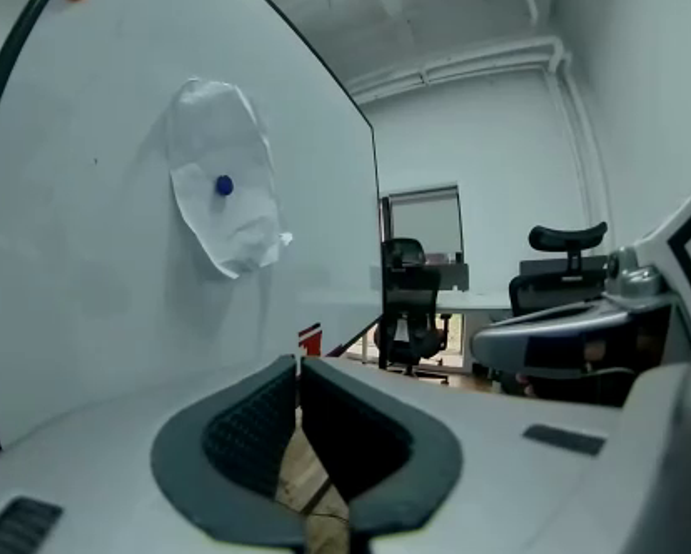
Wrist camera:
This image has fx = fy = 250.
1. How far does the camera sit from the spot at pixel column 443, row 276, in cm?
238.1 cm.
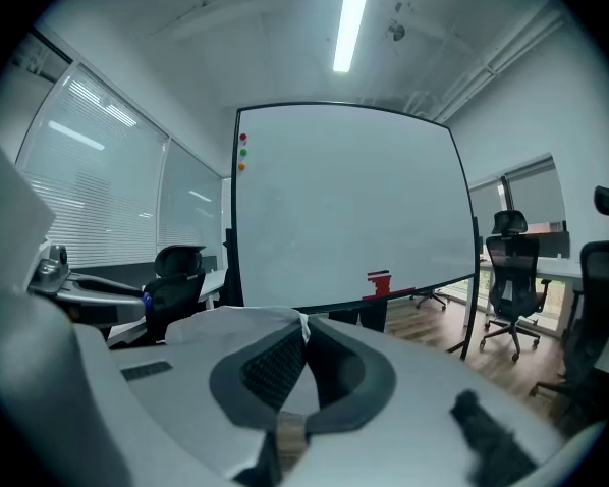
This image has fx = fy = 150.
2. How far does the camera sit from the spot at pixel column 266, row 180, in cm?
55.3 cm.
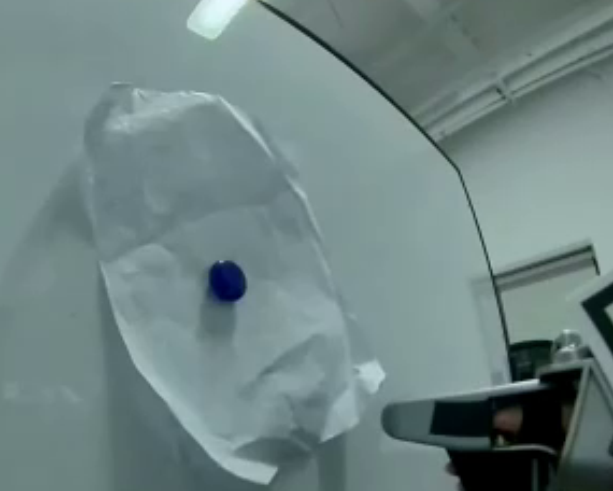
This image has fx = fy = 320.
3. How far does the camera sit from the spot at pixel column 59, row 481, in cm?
9.6 cm.
